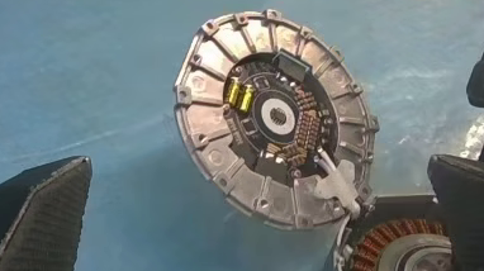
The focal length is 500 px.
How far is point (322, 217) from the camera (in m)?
0.191
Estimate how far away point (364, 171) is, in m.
0.208
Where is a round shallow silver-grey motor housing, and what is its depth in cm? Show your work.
Position in the image: (276, 126)
Opposite edges: (225, 16), (324, 224)
Span in pixels = sqrt((324 - 225)^2 + (224 - 16)^2) = 230 px
Real span: about 9.4 cm
Depth = focal length * real span / span in pixels = 500 * 9.4 / 230 = 20.4 cm
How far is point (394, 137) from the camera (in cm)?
31.5
